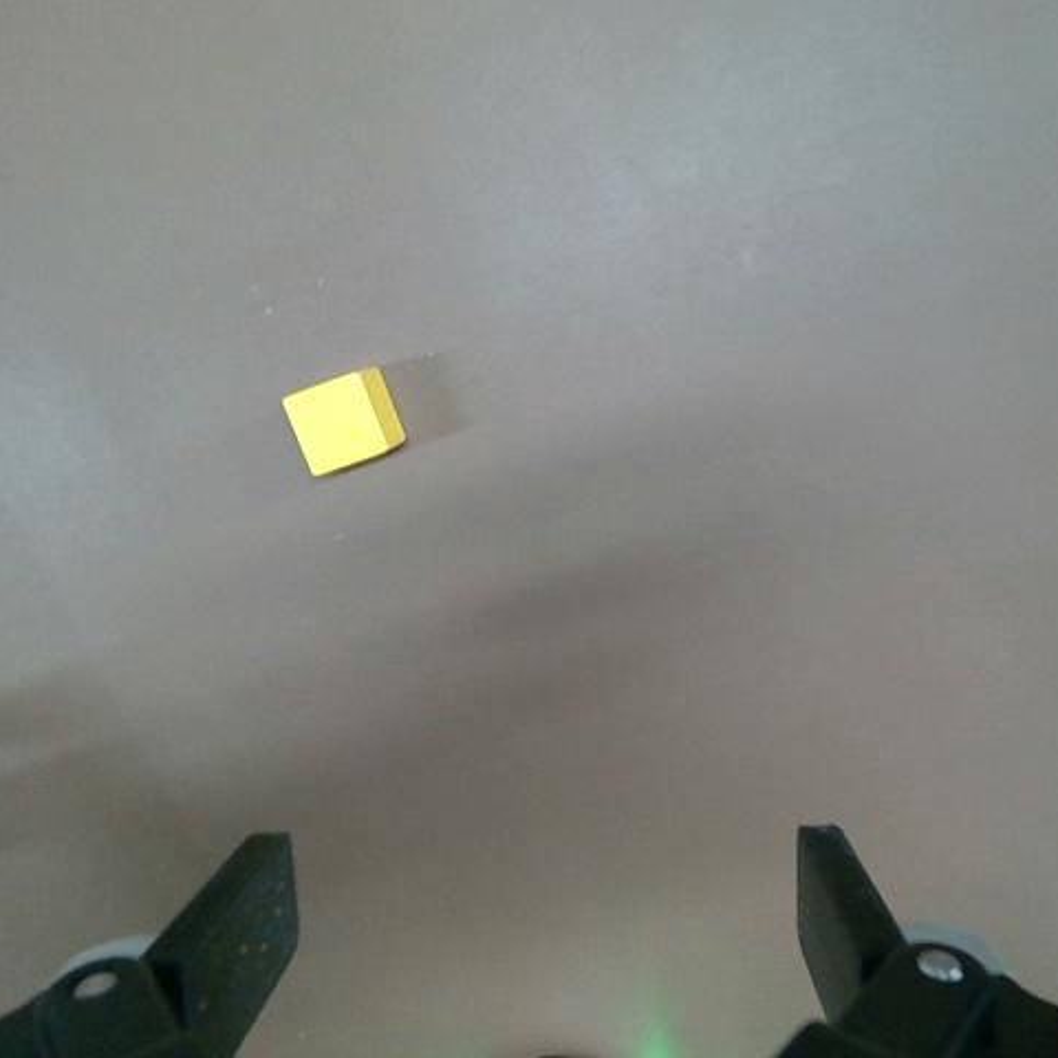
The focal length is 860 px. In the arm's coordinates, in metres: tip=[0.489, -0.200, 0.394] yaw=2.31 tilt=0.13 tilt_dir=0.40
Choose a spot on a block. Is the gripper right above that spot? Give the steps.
Block: at (344, 419)
Where the gripper would land: (606, 478)
Offset right in the image ≈ -0.153 m
Offset up in the image ≈ 0.045 m
Image right, in the arm's axes = (cos(yaw), sin(yaw)) = (cos(2.31), sin(2.31)) = (-0.674, 0.739)
Image up, in the arm's axes = (-sin(yaw), cos(yaw)) = (-0.739, -0.674)
Move = offset right × image right + offset up × image up = -0.153 × (-0.674, 0.739) + 0.045 × (-0.739, -0.674) = (0.070, -0.143) m
New position = tip + move = (0.489, -0.200) + (0.070, -0.143) = (0.559, -0.343) m
Distance to move = √(0.070² + (-0.143)²) = 0.159 m
Lined up (within 0.02 m)? 0.159 ≥ 0.02, so no
